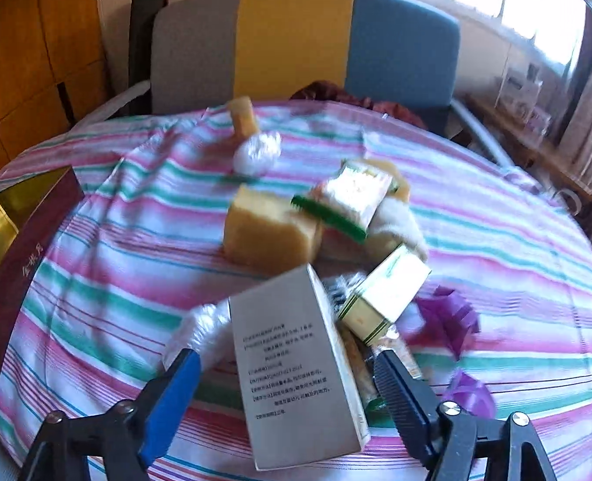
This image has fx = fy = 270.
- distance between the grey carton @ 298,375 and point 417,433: 2.4 inches
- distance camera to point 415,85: 28.2 inches
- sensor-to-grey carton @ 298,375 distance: 4.3 inches
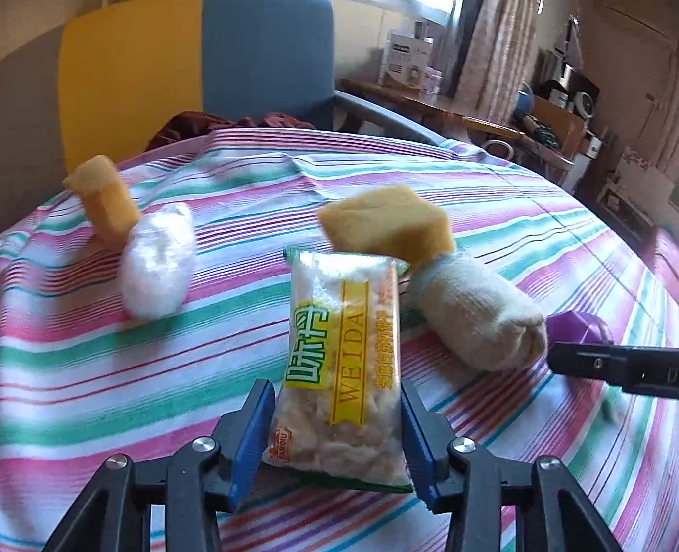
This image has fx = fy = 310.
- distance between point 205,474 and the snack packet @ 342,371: 2.2 inches
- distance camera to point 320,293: 4.6 inches
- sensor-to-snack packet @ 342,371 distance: 3.9 inches
